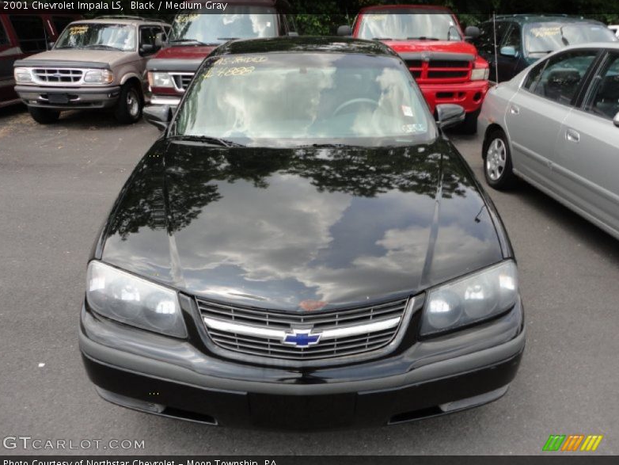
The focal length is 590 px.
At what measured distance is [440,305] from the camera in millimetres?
2358

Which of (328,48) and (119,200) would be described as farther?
(328,48)

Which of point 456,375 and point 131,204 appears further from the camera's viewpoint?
point 131,204

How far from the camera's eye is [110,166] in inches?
291

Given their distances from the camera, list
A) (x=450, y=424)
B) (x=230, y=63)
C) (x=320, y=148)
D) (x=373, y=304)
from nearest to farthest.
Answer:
(x=373, y=304), (x=450, y=424), (x=320, y=148), (x=230, y=63)

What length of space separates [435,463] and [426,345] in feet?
2.16

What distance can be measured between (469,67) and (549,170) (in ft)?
12.3

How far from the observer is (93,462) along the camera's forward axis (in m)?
2.62

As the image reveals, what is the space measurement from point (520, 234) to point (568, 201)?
1.58 feet

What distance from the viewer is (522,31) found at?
32.1 ft

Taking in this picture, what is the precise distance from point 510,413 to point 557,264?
2.02 m

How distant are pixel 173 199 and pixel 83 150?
237 inches

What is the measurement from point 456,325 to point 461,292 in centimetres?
13

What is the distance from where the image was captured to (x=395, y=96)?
3874 millimetres

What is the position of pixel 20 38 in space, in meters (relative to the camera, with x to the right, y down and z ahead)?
(-5.36, -3.59, 10.94)

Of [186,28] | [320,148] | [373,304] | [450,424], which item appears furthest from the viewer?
[186,28]

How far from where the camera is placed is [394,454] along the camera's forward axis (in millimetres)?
2662

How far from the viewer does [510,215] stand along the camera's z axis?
5.66m

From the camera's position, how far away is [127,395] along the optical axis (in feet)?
7.87

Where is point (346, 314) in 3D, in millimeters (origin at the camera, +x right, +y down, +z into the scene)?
(141, 315, 2259)

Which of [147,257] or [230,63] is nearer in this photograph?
[147,257]

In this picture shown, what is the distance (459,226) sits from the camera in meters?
2.67

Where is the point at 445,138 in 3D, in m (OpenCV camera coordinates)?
(0.85, -0.59, 3.69)
